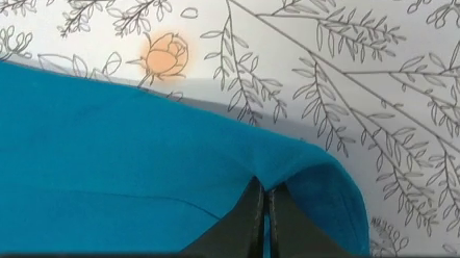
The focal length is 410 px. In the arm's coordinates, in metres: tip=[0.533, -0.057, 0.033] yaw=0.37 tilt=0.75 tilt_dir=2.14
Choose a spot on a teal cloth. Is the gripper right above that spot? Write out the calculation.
Teal cloth: at (56, 162)
Going straight down, the gripper lands at: (275, 172)
Offset right in the picture ≈ -0.100 m
Offset up in the picture ≈ 0.000 m
Picture right, in the arm's axes = (cos(yaw), sin(yaw)) = (cos(0.37), sin(0.37)) = (0.932, 0.362)
Picture up, in the arm's axes = (-sin(yaw), cos(yaw)) = (-0.362, 0.932)
Move = offset right · picture right + offset up · picture up = -0.100 · (0.932, 0.362) + 0.000 · (-0.362, 0.932) = (-0.093, -0.036) m
Target = tip + move = (0.533, -0.057) + (-0.093, -0.036) = (0.440, -0.093) m
Length of the move = √((-0.093)² + (-0.036)²) = 0.100 m
Lined up (within 0.02 m)? 0.100 ≥ 0.02, so no
